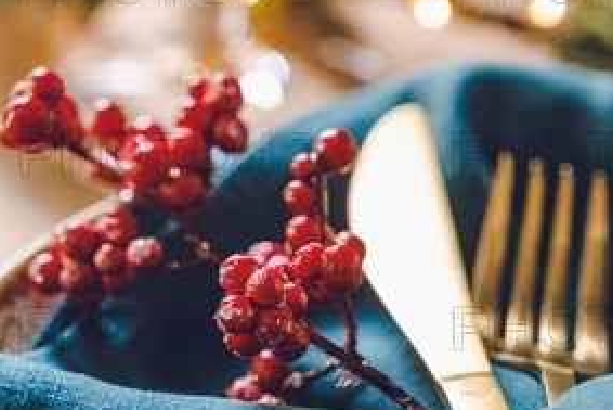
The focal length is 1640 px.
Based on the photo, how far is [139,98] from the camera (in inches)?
27.2

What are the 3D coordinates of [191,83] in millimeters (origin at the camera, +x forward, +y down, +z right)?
(457, -34, -32)

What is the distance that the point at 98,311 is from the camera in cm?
43

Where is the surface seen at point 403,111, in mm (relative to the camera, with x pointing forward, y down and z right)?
(494, -28, 29)

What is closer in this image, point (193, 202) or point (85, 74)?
point (193, 202)

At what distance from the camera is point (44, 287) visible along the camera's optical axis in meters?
0.44

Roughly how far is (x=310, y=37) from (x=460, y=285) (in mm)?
323

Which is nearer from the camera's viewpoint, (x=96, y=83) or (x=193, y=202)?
(x=193, y=202)

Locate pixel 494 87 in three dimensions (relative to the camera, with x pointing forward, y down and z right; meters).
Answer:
(0.52, -0.04, 0.06)

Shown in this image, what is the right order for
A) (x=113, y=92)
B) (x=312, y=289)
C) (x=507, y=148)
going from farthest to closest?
(x=113, y=92) > (x=507, y=148) > (x=312, y=289)

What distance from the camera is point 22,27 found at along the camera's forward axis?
29.2 inches

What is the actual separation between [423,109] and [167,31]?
26cm

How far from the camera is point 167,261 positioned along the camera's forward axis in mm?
456

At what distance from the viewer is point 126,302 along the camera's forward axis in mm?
438

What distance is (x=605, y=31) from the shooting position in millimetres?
684

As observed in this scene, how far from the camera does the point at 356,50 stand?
73 cm

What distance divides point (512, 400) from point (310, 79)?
0.32 m

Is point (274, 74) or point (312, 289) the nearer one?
point (312, 289)

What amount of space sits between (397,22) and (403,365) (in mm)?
355

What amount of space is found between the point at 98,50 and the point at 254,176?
0.27 metres

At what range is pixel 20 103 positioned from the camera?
0.44m

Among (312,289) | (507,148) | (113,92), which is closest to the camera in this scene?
(312,289)

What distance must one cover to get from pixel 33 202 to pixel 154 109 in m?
0.09
